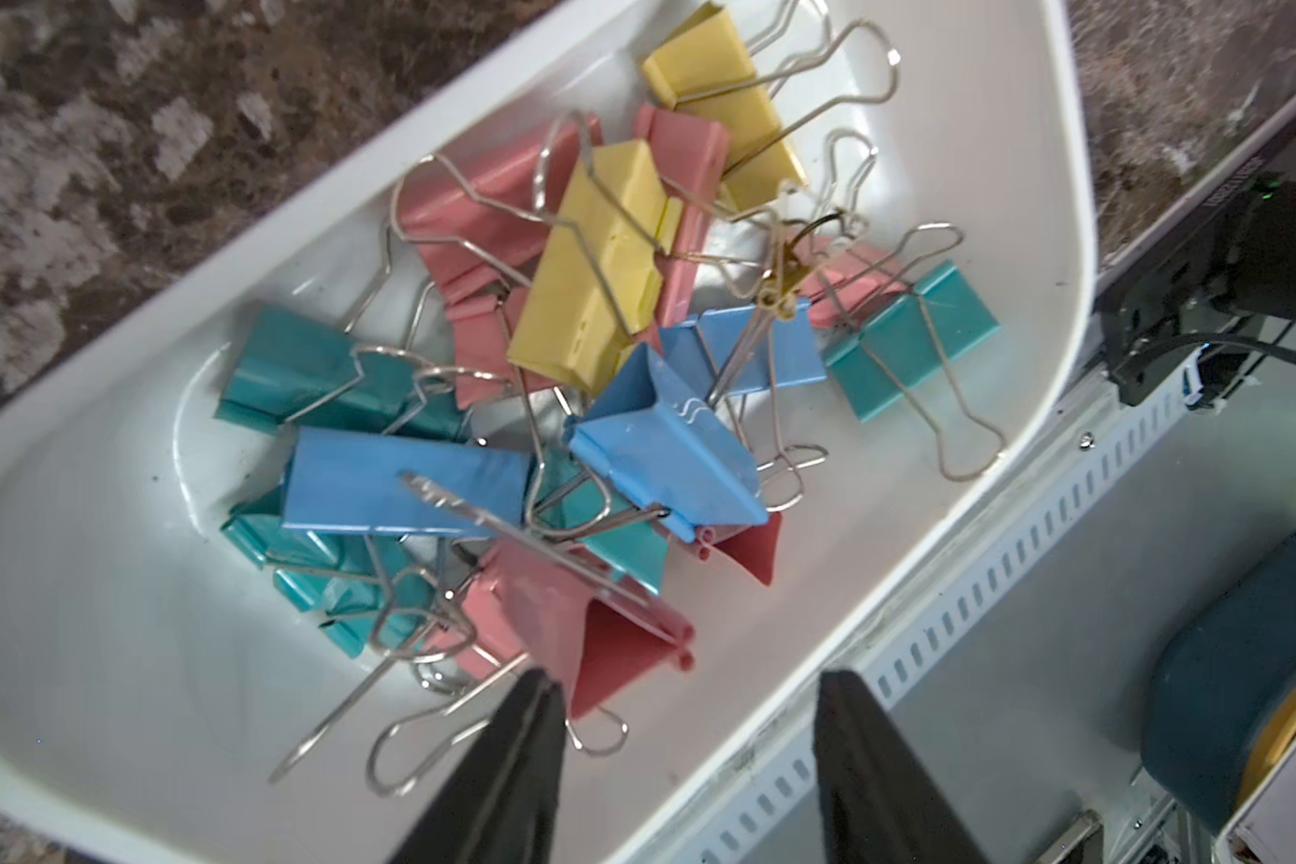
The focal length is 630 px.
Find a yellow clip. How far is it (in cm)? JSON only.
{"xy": [570, 342], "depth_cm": 13.3}
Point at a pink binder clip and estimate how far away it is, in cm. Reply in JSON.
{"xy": [433, 206], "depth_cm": 13.6}
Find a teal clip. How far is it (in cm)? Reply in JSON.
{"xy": [295, 362], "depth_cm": 13.7}
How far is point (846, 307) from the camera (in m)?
0.20
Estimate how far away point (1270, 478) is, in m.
0.45
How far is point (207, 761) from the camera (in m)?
0.13
